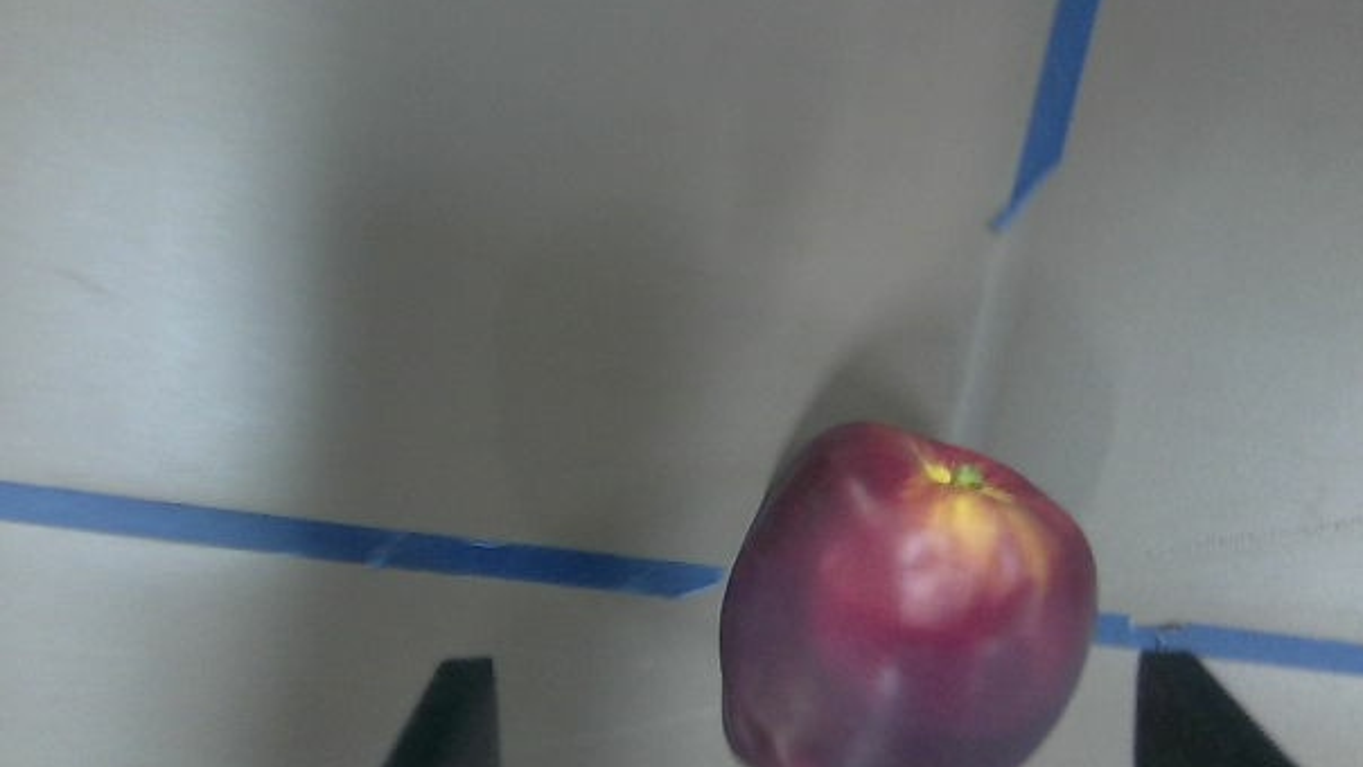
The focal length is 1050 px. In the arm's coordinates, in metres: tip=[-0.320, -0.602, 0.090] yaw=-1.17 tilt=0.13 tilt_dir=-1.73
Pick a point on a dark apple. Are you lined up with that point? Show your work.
Dark apple: pixel (910, 603)
Going straight down, the gripper lands at: (737, 463)
Error right in the picture ≈ 0.029 m
Error up in the picture ≈ -0.014 m
Picture right, in the arm's axes = (cos(yaw), sin(yaw)) = (cos(-1.17), sin(-1.17)) = (0.390, -0.921)
Picture up, in the arm's axes = (-sin(yaw), cos(yaw)) = (0.921, 0.390)
Move = error right × picture right + error up × picture up = 0.029 × (0.390, -0.921) + (-0.014) × (0.921, 0.390) = (-0.002, -0.032) m
New position = tip + move = (-0.320, -0.602) + (-0.002, -0.032) = (-0.322, -0.634) m
Length of the move = √((-0.002)² + (-0.032)²) = 0.032 m
Lined up (within 0.02 m)? 0.032 ≥ 0.02, so no
